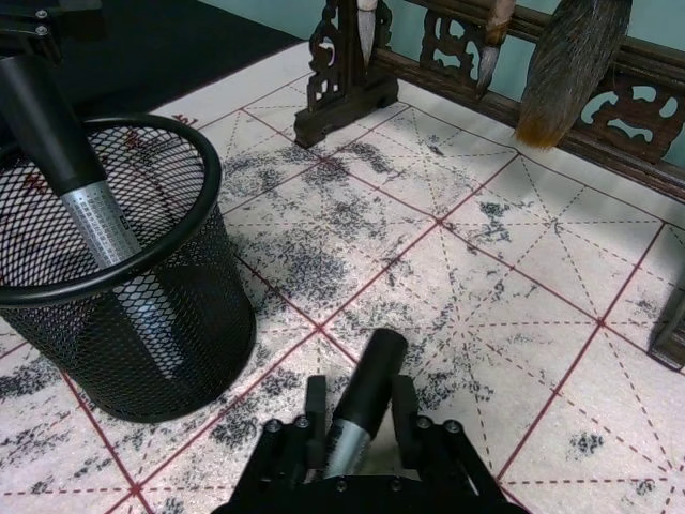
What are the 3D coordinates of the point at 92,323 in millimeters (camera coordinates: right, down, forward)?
(-75, 20, 127)

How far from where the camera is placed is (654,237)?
25.0cm

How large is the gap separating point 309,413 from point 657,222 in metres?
0.247

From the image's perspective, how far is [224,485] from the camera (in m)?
0.165

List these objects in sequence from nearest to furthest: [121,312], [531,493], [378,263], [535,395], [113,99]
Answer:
[121,312]
[531,493]
[535,395]
[378,263]
[113,99]

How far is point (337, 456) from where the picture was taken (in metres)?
0.158

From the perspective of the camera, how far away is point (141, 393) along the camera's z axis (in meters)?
0.163

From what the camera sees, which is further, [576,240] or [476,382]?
[576,240]

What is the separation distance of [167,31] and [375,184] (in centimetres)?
33.9

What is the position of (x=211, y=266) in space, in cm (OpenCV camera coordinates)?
(-4.5, 0.3, 15.0)

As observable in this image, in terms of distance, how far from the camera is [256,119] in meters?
0.339

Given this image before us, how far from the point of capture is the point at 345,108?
31.8 cm

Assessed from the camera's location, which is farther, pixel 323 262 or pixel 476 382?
pixel 323 262

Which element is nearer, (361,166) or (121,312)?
(121,312)

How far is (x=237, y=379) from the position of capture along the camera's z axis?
0.194 meters

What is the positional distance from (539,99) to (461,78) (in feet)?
0.224

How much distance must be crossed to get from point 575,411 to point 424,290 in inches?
3.43

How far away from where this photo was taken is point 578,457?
6.68 inches

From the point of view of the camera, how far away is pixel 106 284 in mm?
111

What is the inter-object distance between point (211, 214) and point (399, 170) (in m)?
0.178

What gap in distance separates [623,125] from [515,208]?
0.245 ft

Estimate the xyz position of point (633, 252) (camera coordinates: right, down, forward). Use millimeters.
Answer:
(170, -3, 242)

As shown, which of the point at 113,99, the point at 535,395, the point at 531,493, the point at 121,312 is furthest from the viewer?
the point at 113,99
